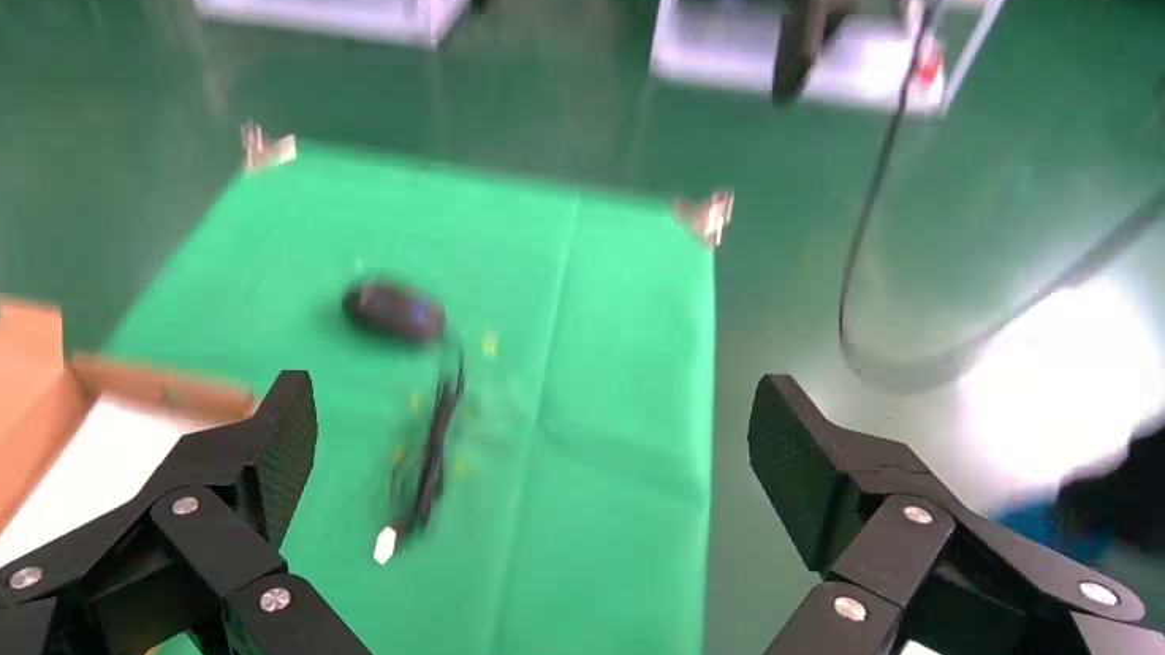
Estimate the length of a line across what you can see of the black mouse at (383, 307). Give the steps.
Real size ≈ 10.1 cm
Endpoints: (345, 297), (444, 325)
Size in the image = √((444 − 345)² + (325 − 297)²) = 103 px
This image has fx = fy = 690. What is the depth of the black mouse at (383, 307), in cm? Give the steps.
Distance from the camera = focal length × real size / size in the image = 690 × 10.1 / 103 = 67.7 cm
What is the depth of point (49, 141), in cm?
210.8
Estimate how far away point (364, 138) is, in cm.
215.4
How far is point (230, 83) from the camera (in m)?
2.343
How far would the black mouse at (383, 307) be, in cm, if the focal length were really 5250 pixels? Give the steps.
Distance from the camera = focal length × real size / size in the image = 5250 × 10.1 / 103 = 514.8 cm
